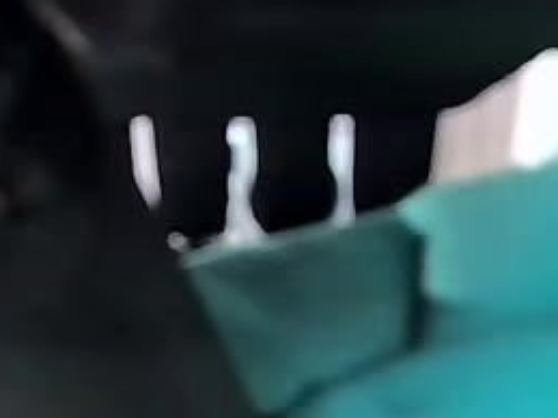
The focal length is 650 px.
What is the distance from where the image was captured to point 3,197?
0.05 metres

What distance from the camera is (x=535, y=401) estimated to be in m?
0.07

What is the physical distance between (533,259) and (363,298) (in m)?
0.02

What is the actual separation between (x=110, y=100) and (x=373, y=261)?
3.7 centimetres

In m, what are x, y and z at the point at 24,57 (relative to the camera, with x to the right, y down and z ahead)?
(-0.020, -0.012, 0.054)

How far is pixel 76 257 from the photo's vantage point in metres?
0.05

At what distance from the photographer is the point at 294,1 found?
0.194ft

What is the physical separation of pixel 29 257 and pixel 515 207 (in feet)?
0.19

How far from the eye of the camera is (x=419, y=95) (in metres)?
0.07

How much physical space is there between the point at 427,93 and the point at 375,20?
0.048 feet

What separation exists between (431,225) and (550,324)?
18 millimetres

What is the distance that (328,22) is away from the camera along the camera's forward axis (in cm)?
6.2

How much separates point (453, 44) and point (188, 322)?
3.8 centimetres

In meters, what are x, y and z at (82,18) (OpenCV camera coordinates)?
(-0.017, -0.017, 0.059)

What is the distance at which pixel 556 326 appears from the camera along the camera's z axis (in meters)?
0.08

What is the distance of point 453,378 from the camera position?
73 mm

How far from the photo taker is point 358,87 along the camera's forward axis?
7.1cm

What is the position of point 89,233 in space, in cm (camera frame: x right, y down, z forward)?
(-1.6, 0.2, 5.4)
